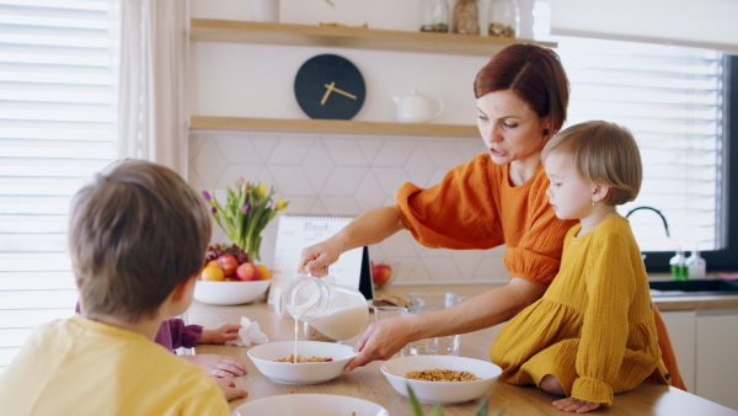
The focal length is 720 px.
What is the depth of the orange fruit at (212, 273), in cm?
247.9
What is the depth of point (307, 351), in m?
1.359
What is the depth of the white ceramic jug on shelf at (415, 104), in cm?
303.3
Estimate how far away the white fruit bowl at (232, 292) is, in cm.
247.5
